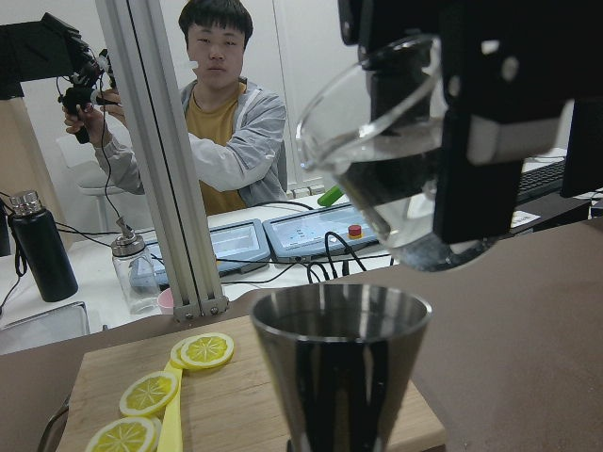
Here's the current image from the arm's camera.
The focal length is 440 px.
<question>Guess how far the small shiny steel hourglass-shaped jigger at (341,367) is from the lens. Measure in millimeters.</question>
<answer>135 millimetres</answer>
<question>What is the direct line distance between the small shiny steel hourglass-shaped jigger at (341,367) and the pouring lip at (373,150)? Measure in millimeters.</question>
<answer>68 millimetres</answer>
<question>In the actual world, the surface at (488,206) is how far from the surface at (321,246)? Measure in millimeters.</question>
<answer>781 millimetres</answer>
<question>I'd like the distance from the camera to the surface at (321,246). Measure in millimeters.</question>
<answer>907 millimetres</answer>
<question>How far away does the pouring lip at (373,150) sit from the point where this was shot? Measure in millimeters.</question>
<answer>136 millimetres</answer>
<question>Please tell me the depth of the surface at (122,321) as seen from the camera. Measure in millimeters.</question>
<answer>795 millimetres</answer>
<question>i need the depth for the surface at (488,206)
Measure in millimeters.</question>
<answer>128 millimetres</answer>
